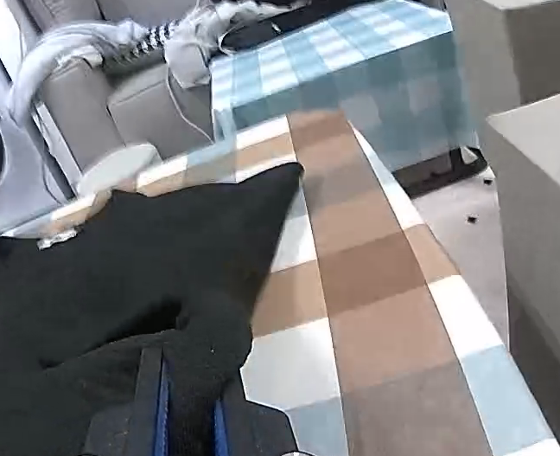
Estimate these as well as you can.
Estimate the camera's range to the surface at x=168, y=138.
The distance between the lens and the surface at x=168, y=138 is 1.991m.

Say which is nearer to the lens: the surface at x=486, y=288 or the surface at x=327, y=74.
Looking at the surface at x=486, y=288 and the surface at x=327, y=74, the camera sits closer to the surface at x=486, y=288.

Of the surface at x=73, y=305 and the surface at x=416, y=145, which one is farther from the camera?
Of the surface at x=416, y=145 and the surface at x=73, y=305, the one sitting further away is the surface at x=416, y=145.

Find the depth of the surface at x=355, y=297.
Along the camera's viewing axis, the surface at x=355, y=297 is 0.334m out.

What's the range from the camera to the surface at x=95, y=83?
The surface at x=95, y=83 has a depth from the camera of 1.886m.

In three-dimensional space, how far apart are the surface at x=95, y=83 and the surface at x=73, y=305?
The Euclidean distance from the surface at x=95, y=83 to the surface at x=73, y=305 measures 1.676m.

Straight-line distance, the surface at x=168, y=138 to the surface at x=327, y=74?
The straight-line distance between the surface at x=168, y=138 and the surface at x=327, y=74 is 1.012m.

